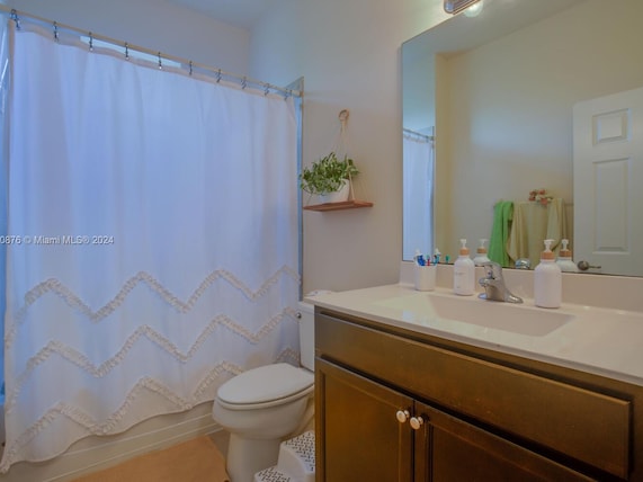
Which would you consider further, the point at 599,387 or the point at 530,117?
the point at 530,117

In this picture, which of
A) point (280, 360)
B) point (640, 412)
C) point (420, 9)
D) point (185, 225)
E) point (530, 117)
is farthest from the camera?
point (280, 360)

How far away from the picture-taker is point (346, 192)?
171cm

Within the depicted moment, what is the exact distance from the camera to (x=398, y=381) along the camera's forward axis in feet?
2.80

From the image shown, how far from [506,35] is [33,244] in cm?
203

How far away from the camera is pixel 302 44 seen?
2.13m

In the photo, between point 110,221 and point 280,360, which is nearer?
point 110,221

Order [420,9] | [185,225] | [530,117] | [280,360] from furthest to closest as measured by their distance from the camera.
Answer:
1. [280,360]
2. [185,225]
3. [420,9]
4. [530,117]

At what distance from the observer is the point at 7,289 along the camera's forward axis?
55.9 inches

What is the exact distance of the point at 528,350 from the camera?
620mm

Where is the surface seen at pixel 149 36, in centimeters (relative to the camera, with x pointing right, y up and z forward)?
(-117, 139, 233)

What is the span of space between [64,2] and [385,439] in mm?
2843

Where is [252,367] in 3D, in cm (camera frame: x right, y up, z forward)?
(-41, -75, 202)

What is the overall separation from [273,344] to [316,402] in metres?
1.00

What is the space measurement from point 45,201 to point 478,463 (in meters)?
1.82

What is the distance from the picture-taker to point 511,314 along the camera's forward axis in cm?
99

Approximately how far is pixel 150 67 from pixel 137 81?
10 centimetres

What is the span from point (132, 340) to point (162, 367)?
21 centimetres

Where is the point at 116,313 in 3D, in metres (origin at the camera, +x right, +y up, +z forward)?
(-0.97, -0.34, 1.63)

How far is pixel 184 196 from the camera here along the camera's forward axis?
180cm

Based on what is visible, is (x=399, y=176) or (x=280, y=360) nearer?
(x=399, y=176)

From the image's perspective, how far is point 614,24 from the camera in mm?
941

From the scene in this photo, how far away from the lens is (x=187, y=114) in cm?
181
